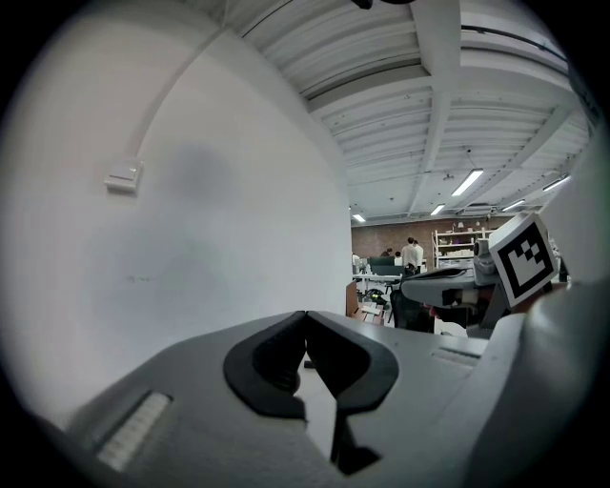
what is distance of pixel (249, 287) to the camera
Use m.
Around 0.549 meters.
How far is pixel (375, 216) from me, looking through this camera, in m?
Roughly 4.879 meters.
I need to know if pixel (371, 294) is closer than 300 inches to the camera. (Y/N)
Y
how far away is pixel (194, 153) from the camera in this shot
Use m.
Depth: 0.373 meters.
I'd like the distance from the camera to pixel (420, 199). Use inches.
The depth is 138.8 inches.
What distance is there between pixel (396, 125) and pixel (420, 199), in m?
Roughly 3.299 meters in a straight line.
